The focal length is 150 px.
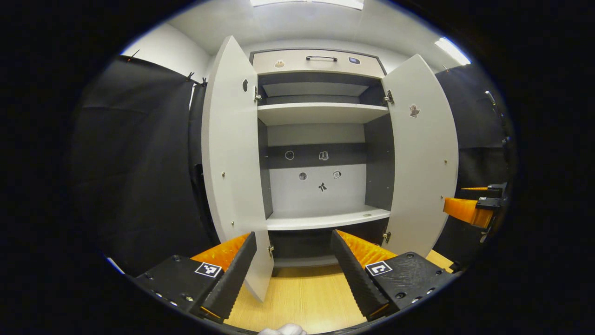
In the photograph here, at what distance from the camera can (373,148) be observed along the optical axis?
58.0 cm

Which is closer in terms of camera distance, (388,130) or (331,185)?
(388,130)

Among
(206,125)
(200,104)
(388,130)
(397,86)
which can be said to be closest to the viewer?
(206,125)

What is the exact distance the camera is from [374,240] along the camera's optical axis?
51.5 cm

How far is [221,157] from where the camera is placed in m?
0.212

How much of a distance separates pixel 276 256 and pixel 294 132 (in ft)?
2.146

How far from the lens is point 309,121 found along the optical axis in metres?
0.630

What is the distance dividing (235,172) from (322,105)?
34.2 centimetres

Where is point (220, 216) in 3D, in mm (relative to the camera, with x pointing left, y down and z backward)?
(113, 79, -193)

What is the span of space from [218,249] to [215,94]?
22.9 cm

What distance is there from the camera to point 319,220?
0.530 m

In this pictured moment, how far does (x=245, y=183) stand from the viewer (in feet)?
1.051

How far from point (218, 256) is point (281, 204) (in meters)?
0.644

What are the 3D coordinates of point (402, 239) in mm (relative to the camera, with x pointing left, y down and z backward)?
(-341, 255, -332)

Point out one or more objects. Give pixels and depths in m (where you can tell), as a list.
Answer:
- wooden floor [302, 302]
- shoe cabinet [320, 139]: 0.687 m

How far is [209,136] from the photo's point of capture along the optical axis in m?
0.177

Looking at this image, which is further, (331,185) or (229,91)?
(331,185)

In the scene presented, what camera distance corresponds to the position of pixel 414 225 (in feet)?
0.965
